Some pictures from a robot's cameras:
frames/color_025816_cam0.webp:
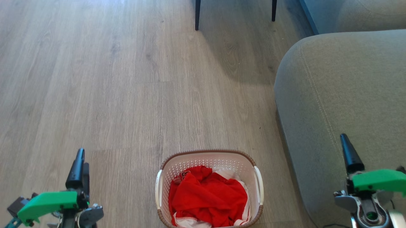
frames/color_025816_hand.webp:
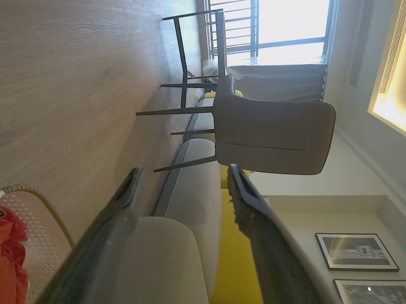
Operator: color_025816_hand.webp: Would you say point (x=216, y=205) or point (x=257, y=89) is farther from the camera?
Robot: point (x=257, y=89)
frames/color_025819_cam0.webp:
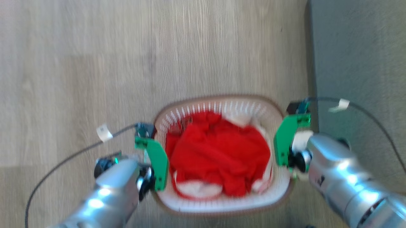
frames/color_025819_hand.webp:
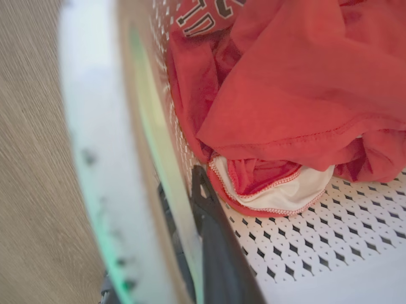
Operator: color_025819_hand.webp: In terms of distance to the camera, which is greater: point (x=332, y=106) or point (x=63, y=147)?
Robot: point (x=63, y=147)
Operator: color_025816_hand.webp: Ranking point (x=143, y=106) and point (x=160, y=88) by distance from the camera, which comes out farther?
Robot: point (x=160, y=88)
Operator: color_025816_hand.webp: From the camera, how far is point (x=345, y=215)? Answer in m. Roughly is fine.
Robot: 2.6
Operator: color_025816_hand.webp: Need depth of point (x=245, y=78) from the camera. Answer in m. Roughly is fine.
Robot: 3.6
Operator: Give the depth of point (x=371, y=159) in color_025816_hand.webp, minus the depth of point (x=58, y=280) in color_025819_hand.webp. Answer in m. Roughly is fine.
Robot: 2.6
